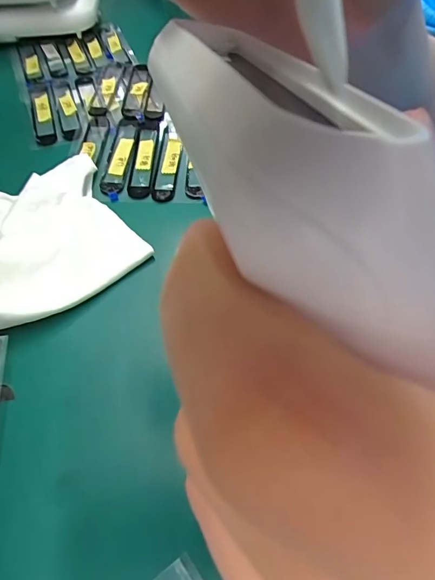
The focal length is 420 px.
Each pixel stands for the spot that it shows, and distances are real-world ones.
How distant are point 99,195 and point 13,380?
0.129m

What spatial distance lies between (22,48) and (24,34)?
0.042 feet

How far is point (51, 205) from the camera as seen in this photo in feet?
0.851

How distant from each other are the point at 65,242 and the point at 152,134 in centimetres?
11.8

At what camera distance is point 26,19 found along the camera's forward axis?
0.360 metres

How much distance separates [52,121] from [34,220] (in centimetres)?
10.7

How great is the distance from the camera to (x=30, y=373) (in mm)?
206

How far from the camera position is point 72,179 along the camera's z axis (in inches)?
10.70

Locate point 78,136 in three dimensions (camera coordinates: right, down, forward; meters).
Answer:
(-0.102, -0.113, 0.306)

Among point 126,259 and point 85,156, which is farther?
point 85,156

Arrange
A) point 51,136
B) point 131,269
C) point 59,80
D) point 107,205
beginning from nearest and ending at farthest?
point 131,269, point 107,205, point 51,136, point 59,80

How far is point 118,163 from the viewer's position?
11.37 inches

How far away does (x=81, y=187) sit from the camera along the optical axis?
0.266m

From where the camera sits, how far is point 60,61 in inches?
14.32

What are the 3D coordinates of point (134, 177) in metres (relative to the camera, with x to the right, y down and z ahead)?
(-0.056, -0.076, 0.283)

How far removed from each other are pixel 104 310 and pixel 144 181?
102 mm

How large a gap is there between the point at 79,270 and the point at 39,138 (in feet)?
0.441

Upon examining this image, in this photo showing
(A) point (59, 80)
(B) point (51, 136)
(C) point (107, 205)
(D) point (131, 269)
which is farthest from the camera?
(A) point (59, 80)

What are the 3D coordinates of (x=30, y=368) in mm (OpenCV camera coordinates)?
(-93, 39, 207)

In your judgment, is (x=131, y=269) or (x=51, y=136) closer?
(x=131, y=269)

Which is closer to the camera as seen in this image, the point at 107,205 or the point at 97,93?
the point at 107,205

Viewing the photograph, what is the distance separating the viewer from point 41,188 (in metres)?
0.270

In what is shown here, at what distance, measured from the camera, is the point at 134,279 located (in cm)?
23.8
